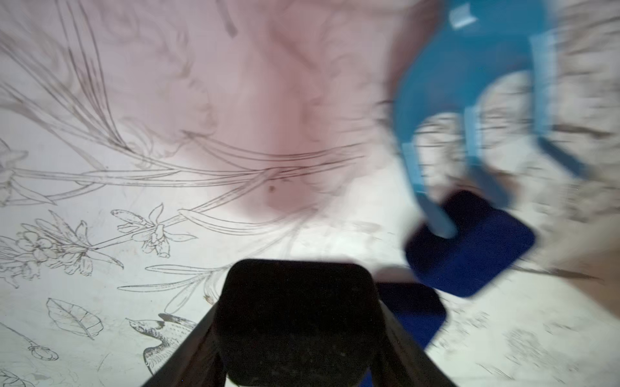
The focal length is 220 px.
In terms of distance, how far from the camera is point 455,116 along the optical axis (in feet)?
0.366

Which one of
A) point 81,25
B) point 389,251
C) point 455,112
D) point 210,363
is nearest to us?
point 210,363

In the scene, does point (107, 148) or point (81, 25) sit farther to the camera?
point (107, 148)

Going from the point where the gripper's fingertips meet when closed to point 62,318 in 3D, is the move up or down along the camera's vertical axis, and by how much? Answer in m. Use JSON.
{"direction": "down", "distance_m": 0.044}

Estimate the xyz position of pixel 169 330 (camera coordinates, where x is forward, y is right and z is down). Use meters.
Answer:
(0.184, -0.111, 0.112)

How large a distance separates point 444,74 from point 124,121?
148 millimetres

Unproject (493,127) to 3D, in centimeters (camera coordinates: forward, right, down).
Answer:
(11.6, 10.3, -3.1)

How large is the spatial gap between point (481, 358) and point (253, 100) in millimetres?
335

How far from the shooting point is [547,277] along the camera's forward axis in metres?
0.179

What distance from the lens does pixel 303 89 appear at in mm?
101

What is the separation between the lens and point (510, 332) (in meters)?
0.215

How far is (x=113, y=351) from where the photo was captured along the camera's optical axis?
0.193 metres

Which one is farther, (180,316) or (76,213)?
(180,316)

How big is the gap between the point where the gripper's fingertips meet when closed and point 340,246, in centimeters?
6.1

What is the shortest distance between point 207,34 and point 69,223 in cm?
13.3

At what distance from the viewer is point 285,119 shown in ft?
0.351

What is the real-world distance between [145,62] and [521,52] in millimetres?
162

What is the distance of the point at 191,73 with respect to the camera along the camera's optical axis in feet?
0.316

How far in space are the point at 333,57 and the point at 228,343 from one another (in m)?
0.109

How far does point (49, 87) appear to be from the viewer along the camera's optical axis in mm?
96

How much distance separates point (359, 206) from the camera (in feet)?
0.439

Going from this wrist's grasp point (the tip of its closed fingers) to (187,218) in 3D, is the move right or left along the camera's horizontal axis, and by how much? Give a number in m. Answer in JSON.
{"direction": "left", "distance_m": 0.068}

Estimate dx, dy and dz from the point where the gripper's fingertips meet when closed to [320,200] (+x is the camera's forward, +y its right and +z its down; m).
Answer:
(0.035, 0.012, -0.045)

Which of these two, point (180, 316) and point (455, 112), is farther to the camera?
point (180, 316)

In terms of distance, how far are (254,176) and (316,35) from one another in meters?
0.070

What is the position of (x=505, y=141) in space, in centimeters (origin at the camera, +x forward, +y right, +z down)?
(12.0, 11.4, -2.5)

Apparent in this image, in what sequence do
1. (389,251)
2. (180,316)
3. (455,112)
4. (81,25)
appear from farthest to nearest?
(180,316)
(389,251)
(455,112)
(81,25)
